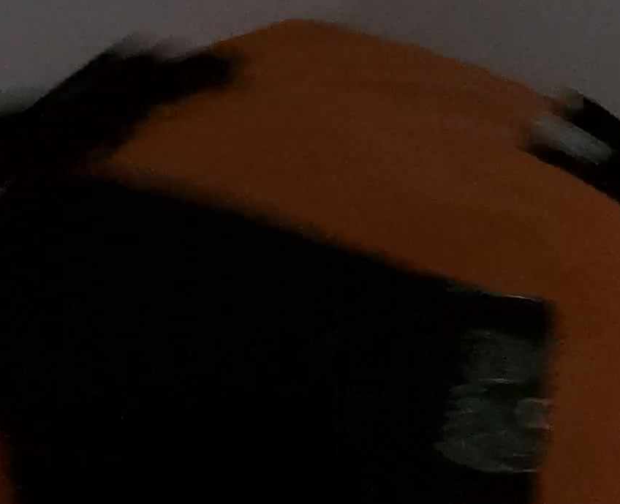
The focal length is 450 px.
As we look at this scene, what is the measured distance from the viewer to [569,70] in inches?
38.21

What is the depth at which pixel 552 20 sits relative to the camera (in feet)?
3.114

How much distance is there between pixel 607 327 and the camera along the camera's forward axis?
39.3cm

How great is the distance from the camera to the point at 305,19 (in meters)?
1.151

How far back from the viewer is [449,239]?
1.540ft

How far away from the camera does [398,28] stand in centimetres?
132.9

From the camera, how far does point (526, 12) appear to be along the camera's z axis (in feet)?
3.266

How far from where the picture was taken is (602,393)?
326 mm

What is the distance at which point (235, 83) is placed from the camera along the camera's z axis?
79.2 centimetres
